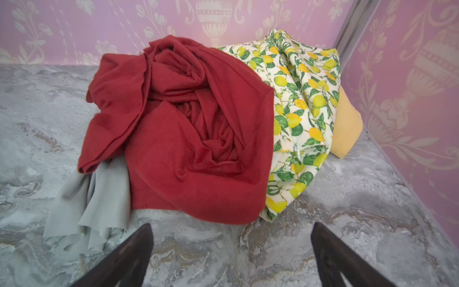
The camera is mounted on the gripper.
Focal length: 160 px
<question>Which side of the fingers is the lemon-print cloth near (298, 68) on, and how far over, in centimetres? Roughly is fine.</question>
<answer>right by 12</answer>
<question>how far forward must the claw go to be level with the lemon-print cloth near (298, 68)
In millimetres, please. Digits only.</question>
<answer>241</answer>
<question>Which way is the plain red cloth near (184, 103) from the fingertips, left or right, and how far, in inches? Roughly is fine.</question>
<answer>left by 2</answer>
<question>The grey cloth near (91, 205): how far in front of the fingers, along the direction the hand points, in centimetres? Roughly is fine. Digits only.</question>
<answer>7</answer>
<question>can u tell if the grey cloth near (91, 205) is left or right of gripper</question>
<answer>left</answer>
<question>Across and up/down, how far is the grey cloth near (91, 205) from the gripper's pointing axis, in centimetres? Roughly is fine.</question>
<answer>left by 15, down by 5</answer>
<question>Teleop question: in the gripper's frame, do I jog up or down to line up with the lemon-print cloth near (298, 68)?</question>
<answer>up</answer>
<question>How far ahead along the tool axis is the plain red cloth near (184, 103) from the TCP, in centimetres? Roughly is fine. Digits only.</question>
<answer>15</answer>
